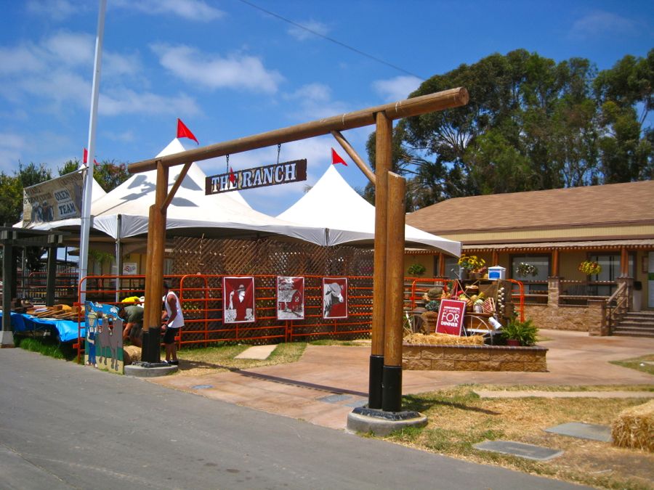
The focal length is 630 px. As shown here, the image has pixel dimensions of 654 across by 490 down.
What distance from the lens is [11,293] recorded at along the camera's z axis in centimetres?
1464

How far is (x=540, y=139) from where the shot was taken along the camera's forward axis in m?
40.4

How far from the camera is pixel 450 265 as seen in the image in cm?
2723

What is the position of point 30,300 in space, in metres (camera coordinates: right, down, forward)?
(-8.53, 1.61, 18.12)

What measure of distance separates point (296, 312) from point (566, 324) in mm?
10578

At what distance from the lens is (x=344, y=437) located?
693 cm

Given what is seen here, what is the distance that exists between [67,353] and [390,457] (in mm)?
8746

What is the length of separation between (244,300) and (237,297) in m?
0.19

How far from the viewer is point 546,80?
4522 centimetres

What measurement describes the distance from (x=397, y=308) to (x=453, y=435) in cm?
151

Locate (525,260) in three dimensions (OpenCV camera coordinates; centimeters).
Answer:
(792, 64, 2517)

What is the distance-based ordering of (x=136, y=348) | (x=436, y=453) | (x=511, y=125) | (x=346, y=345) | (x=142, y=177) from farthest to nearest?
(x=511, y=125)
(x=142, y=177)
(x=346, y=345)
(x=136, y=348)
(x=436, y=453)

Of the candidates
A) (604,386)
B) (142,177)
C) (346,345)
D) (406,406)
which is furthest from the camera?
(142,177)

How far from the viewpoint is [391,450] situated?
6.41 m

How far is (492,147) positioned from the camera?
40594mm

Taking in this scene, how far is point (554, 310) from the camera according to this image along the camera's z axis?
846 inches

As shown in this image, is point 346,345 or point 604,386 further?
point 346,345

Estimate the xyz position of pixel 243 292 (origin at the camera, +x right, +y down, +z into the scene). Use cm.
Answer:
(-189, 107, 1431)

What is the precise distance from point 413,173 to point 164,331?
38.4 meters

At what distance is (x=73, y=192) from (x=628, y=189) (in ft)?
71.3

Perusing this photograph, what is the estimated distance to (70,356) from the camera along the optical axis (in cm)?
1260

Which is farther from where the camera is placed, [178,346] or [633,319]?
[633,319]
